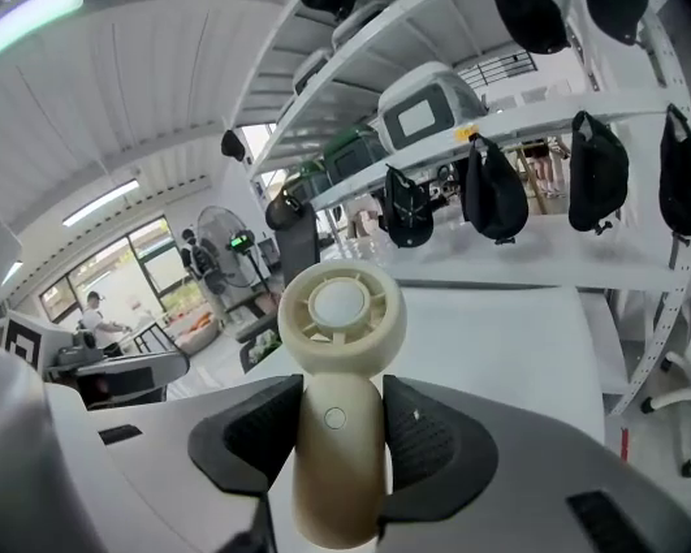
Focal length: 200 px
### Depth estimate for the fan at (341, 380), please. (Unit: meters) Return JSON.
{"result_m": 0.085}

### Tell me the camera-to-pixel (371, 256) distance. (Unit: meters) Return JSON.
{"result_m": 1.043}

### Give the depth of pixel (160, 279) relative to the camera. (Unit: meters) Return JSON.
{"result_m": 3.136}

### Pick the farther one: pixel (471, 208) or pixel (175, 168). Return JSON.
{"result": "pixel (175, 168)"}

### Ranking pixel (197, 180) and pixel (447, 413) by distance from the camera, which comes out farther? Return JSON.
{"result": "pixel (197, 180)"}

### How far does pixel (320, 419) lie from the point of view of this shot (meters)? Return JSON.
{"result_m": 0.075}

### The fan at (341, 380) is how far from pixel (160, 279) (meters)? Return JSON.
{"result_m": 4.852}

